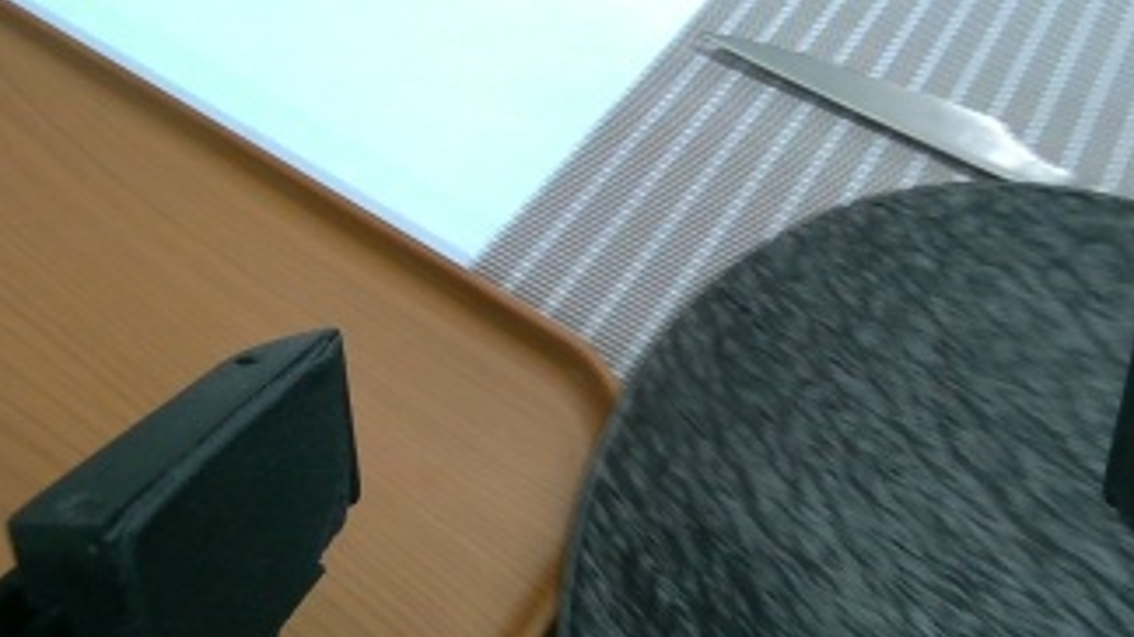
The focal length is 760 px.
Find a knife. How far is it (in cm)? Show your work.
Location: (922, 117)
Endpoints: (734, 35), (1068, 178)
Apparent size = √((1068 - 734)² + (178 - 35)²) = 363 px
Physical size ≈ 11.2 cm
Distance = focal length × physical size / apparent size = 760 × 11.2 / 363 = 23.4 cm
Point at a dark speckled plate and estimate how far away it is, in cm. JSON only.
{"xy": [862, 561], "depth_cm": 15.5}
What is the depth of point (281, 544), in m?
0.076
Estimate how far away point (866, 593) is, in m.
0.152
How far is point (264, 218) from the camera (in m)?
0.208
